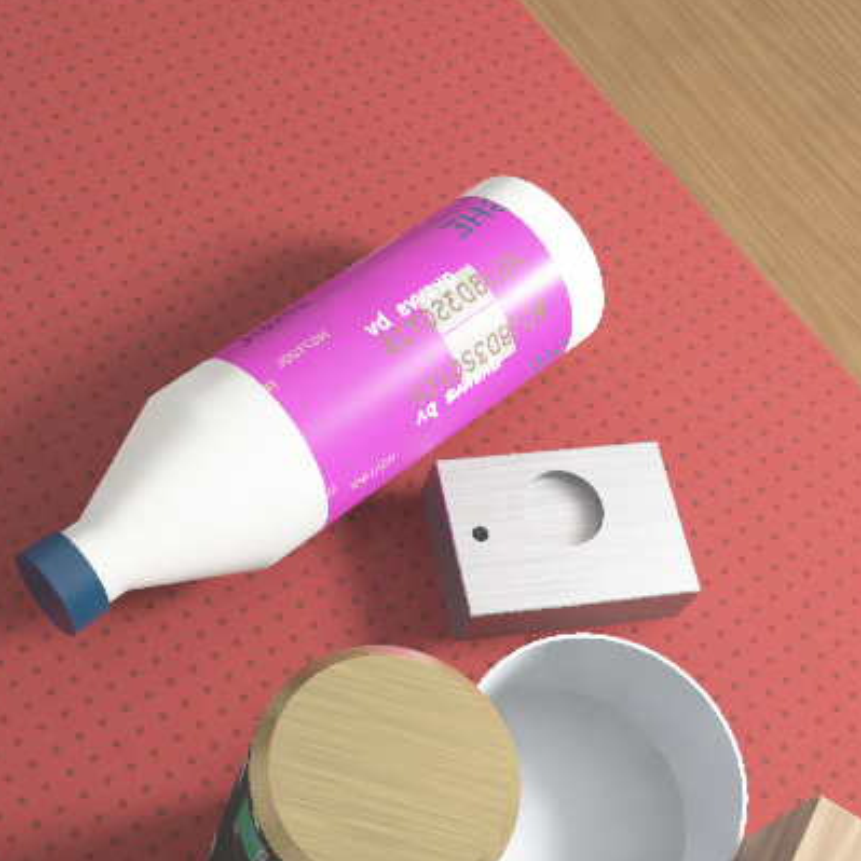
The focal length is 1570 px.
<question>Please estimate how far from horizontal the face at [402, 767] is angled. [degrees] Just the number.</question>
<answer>0</answer>
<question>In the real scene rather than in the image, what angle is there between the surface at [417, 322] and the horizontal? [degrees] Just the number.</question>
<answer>10</answer>
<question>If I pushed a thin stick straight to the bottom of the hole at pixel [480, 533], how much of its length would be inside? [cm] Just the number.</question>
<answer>0.7</answer>
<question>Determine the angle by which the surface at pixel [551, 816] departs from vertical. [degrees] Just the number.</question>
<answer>90</answer>
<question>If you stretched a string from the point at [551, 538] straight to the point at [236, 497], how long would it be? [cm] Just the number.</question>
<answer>11.7</answer>
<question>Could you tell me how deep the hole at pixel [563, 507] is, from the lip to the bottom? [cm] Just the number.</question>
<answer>0.6</answer>
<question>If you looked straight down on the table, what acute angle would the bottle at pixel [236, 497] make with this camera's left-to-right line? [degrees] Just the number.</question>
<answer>43</answer>
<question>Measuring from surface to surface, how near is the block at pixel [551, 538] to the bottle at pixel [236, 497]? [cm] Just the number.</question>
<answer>0.4</answer>
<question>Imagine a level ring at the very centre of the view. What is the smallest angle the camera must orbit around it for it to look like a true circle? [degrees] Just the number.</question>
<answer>32</answer>
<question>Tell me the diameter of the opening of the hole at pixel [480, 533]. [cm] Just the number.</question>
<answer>0.6</answer>
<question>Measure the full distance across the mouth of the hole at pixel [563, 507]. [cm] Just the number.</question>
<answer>2.8</answer>
